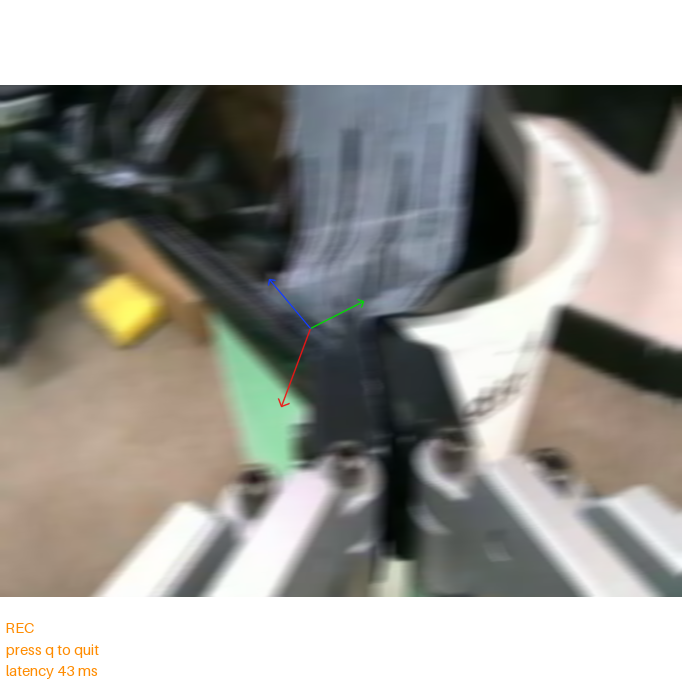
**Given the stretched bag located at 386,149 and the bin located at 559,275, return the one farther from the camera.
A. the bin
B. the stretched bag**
A

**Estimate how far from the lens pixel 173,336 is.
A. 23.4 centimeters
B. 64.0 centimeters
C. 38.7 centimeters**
B

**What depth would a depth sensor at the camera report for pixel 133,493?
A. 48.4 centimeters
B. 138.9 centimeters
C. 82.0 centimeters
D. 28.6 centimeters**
A

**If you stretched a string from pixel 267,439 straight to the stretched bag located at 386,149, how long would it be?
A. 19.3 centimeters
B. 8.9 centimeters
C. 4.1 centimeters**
A

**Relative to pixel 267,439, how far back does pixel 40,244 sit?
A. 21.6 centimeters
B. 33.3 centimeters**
B

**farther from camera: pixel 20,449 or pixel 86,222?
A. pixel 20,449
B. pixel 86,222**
B

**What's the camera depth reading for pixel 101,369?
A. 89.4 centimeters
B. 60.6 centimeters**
B

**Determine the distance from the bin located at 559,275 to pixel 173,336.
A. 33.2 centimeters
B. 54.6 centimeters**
B

